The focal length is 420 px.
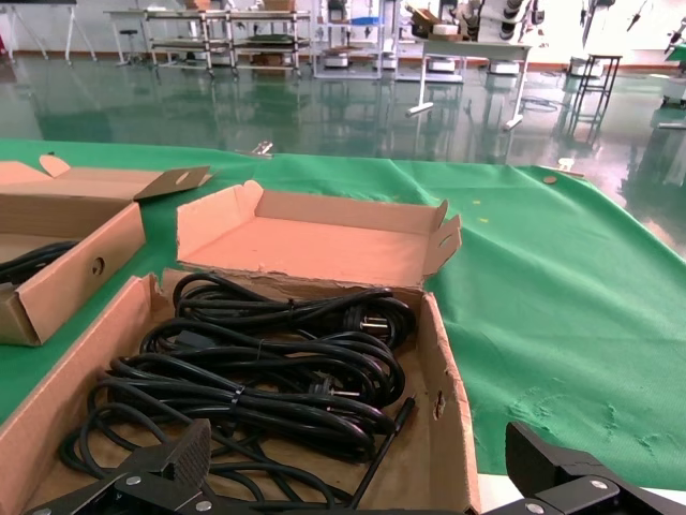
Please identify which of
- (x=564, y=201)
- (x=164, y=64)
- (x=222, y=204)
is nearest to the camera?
(x=222, y=204)

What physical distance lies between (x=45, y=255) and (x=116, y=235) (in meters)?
0.06

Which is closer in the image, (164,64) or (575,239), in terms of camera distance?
(575,239)

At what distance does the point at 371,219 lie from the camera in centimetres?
51.8

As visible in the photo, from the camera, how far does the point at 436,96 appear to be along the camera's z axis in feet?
12.95

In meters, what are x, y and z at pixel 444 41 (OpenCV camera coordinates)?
(0.670, -1.474, 2.818)

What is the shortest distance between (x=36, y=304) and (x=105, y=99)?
14.501ft

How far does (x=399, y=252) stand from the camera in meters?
0.45

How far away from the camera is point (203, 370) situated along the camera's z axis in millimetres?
286

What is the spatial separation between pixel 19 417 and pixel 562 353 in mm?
378

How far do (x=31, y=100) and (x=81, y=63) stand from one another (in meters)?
1.61

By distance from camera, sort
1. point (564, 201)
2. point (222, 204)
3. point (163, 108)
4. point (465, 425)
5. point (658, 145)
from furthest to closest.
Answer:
point (163, 108), point (658, 145), point (564, 201), point (222, 204), point (465, 425)

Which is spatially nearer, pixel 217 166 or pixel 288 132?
pixel 217 166

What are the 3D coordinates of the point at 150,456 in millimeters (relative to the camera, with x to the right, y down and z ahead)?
(-53, 53, 113)

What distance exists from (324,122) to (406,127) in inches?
26.10

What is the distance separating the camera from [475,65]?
15.963ft

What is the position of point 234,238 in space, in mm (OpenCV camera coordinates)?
(-124, -23, 470)

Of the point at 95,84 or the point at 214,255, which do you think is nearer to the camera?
the point at 214,255

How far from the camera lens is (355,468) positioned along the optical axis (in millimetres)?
264

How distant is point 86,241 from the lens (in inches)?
15.17

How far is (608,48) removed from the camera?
3.67 m

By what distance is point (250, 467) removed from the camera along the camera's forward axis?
250mm

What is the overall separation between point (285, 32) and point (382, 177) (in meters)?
4.90
